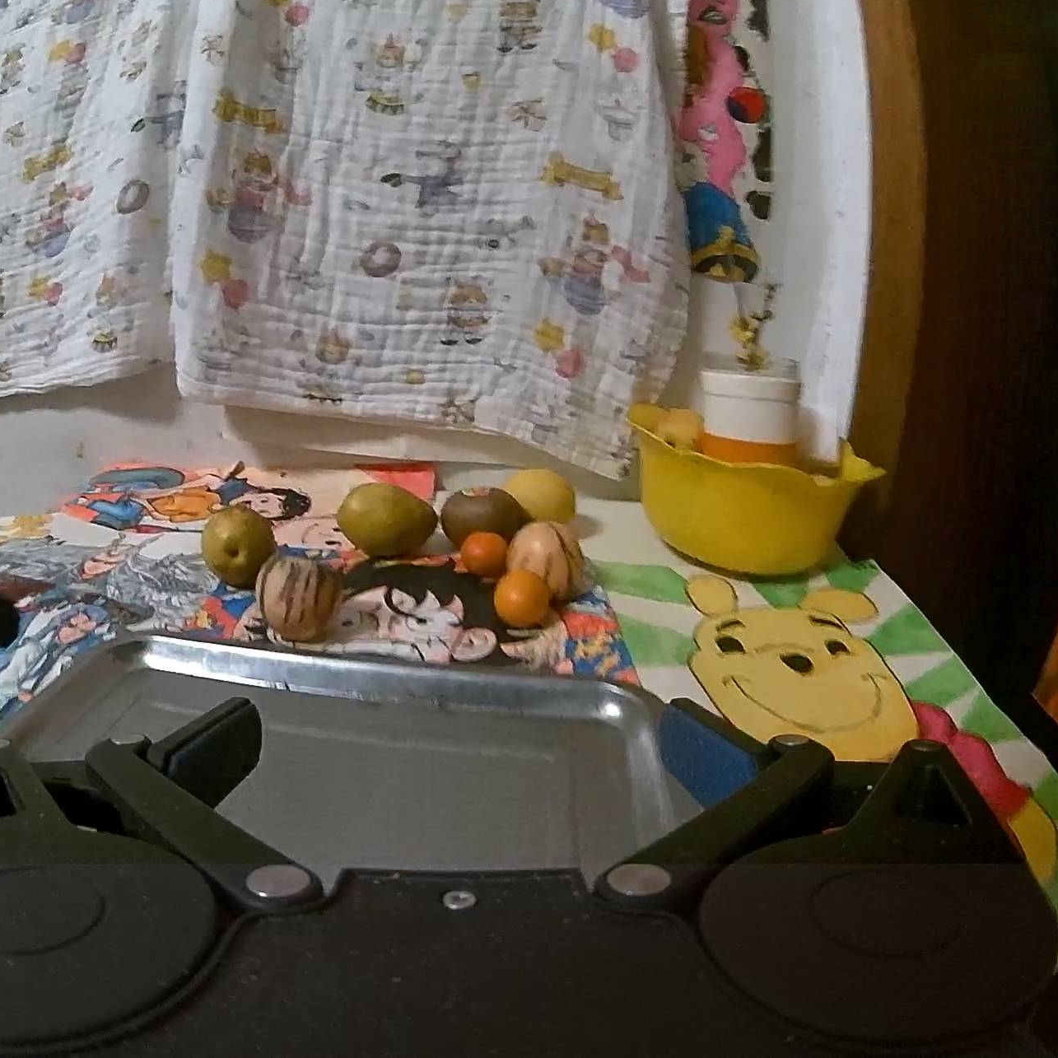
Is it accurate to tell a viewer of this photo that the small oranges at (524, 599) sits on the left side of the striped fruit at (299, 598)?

No.

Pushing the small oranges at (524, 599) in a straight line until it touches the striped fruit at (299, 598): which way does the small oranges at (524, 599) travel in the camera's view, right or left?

Left.

